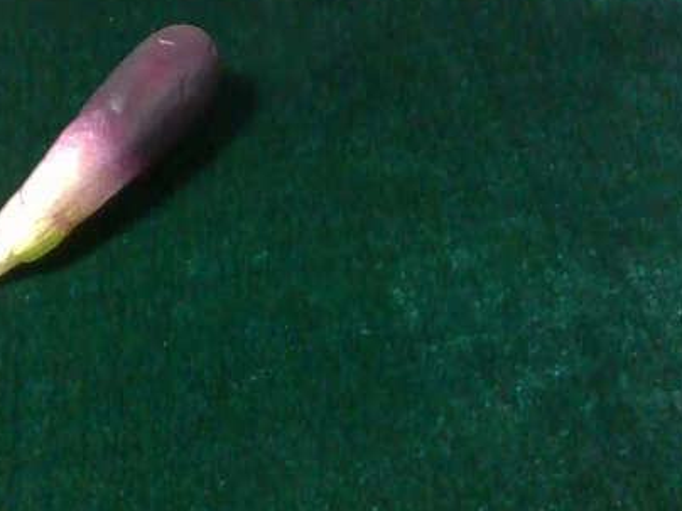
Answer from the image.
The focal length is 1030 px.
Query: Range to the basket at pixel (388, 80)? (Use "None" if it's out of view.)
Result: None
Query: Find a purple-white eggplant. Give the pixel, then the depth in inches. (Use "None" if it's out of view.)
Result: (97, 150), 18.7 inches
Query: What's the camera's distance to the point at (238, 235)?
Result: 19.4 inches
